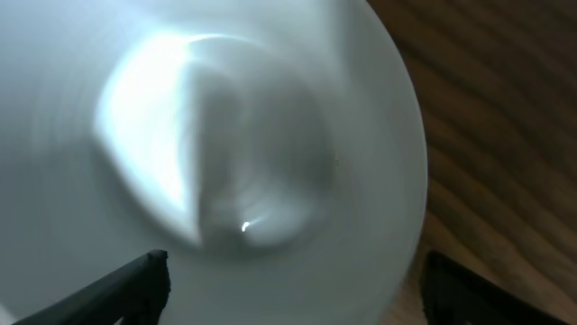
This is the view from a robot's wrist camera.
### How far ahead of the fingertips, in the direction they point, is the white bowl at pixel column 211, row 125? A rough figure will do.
~35 millimetres.

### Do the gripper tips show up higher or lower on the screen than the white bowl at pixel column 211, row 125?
Lower.

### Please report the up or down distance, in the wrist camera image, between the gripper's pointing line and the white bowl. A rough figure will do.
Up 36 millimetres.

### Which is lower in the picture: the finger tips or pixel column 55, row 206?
The finger tips.

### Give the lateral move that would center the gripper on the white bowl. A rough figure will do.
Left 29 millimetres.

